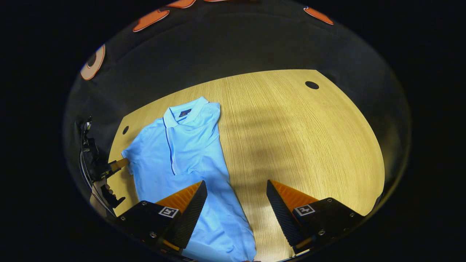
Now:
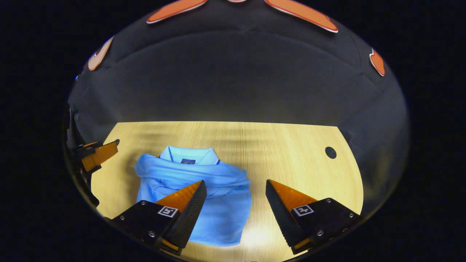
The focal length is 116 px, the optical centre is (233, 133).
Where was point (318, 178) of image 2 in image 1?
[306, 103]
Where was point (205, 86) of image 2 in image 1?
[186, 57]
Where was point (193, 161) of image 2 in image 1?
[190, 110]
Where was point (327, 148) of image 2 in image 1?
[307, 82]
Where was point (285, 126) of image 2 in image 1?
[264, 73]
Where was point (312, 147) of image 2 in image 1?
[293, 83]
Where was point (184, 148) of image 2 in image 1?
[181, 104]
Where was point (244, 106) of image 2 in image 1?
[222, 64]
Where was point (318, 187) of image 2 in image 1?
[309, 111]
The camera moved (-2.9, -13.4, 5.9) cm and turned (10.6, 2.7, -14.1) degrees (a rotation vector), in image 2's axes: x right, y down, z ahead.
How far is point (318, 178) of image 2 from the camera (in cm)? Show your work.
In image 1: (306, 103)
Lens distortion: too large to triangulate
Depth by eye: about 24.1 cm
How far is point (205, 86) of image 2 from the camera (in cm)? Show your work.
In image 1: (186, 57)
Lens distortion: too large to triangulate
Depth by eye: about 28.9 cm
